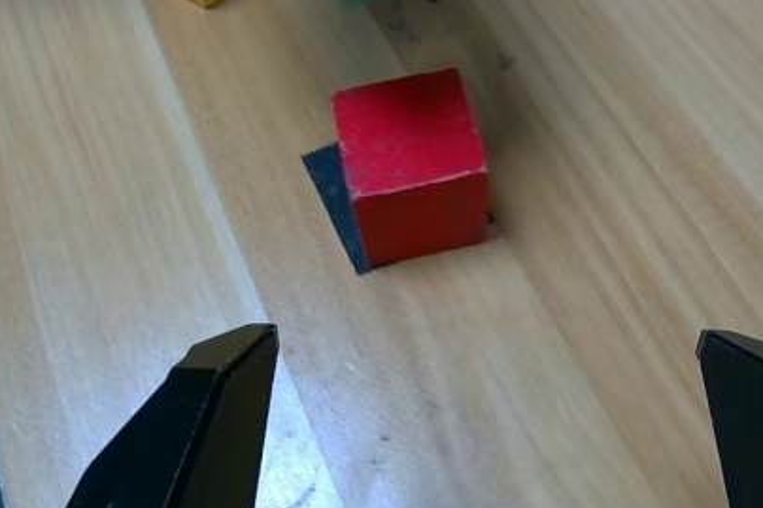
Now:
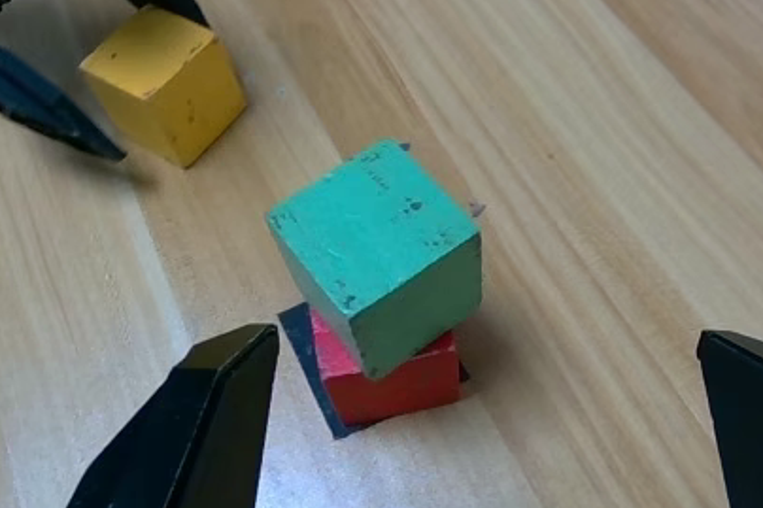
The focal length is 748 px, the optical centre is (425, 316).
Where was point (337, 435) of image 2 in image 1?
[359, 271]
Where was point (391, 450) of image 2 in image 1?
[415, 286]
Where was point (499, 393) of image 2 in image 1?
[524, 235]
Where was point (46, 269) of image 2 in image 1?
[65, 108]
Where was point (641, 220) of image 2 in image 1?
[673, 75]
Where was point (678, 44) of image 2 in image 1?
out of view
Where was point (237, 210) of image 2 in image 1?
[260, 56]
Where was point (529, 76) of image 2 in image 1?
out of view
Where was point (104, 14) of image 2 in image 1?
out of view
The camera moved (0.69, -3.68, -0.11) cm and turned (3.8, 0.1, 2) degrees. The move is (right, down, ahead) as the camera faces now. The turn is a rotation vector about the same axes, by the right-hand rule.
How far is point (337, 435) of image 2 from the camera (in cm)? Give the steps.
In image 1: (359, 271)
Lens distortion: small
Without the rotation = (359, 271) rotated by (-3.8, -0.1, -2) degrees = (357, 323)
Shift in y = 323 - 435 = -112 px
Pixels from centre = 323 - 316 = 7 px
Depth = (focal length · move down - pixels from centre · move ahead) / shift = (748 · (-3.68) - 7 · (-0.11)) / (-112) = (-2752.64 - (-0.77)) / (-112) = -2751.87 / (-112) = 24.6 cm
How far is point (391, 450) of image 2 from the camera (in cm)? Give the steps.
In image 1: (415, 286)
Lens distortion: small
Without the rotation = (415, 286) rotated by (-3.8, -0.1, -2) degrees = (414, 336)
Shift in y = 336 - 450 = -114 px
Pixels from centre = 336 - 316 = 20 px
Depth = (focal length · move down - pixels from centre · move ahead) / shift = (748 · (-3.68) - 20 · (-0.11)) / (-114) = (-2752.64 - (-2.2)) / (-114) = -2750.44 / (-114) = 24.1 cm
